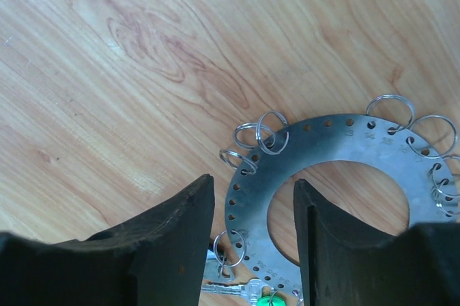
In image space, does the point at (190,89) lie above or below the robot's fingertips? above
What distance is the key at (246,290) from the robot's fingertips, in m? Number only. 0.108
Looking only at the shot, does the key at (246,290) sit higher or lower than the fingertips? lower
